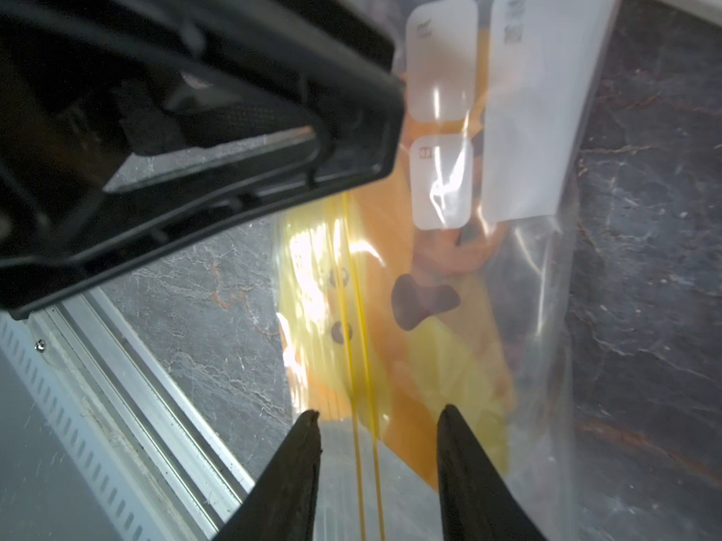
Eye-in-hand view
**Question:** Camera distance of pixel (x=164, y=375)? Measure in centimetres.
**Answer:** 21.0 centimetres.

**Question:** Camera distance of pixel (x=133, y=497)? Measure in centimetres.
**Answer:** 22.6 centimetres.

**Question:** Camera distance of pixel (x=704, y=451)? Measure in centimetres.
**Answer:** 10.4 centimetres.

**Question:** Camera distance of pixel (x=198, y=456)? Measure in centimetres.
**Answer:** 20.3 centimetres.

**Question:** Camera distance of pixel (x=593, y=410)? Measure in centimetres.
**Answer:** 11.6 centimetres.

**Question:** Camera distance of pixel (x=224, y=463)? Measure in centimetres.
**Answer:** 19.3 centimetres.

